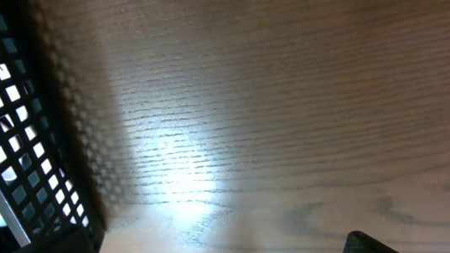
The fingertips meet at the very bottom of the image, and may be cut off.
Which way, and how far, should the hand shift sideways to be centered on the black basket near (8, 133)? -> Just about 11.5 centimetres left.
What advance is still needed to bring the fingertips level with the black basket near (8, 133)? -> Estimated 6.8 centimetres.
